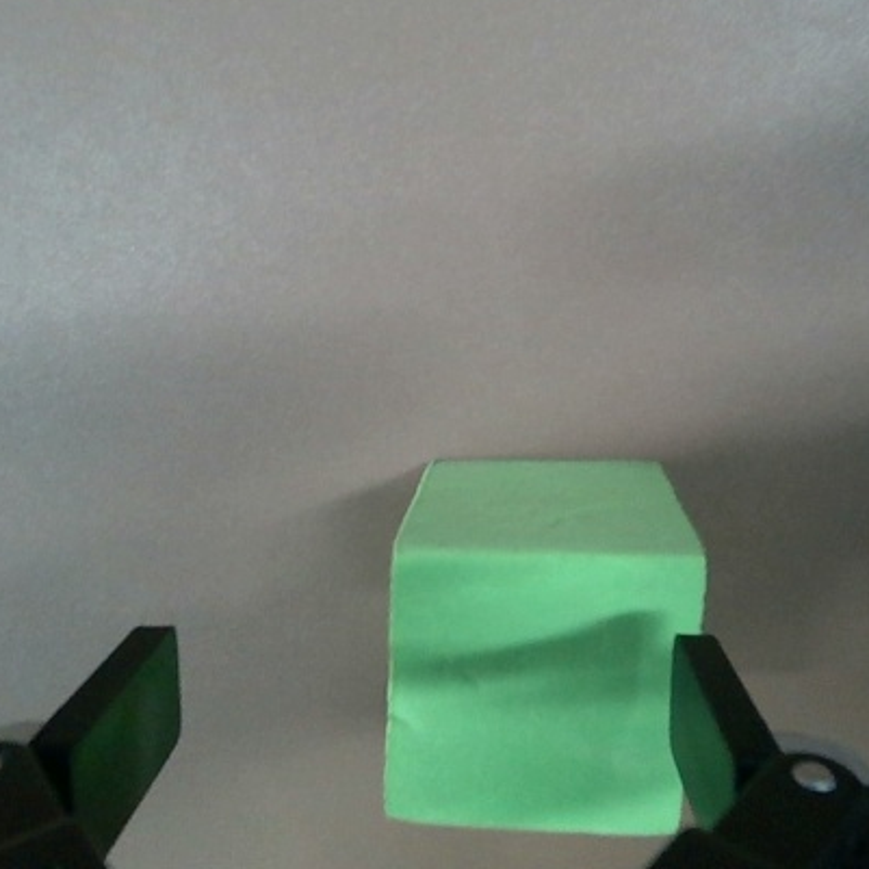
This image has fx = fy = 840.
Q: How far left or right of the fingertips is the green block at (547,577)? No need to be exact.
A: Estimate: 2 cm right.
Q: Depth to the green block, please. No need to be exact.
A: The camera is 16 cm from the green block.
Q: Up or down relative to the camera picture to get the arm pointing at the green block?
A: Shift up, then it points at the green block.
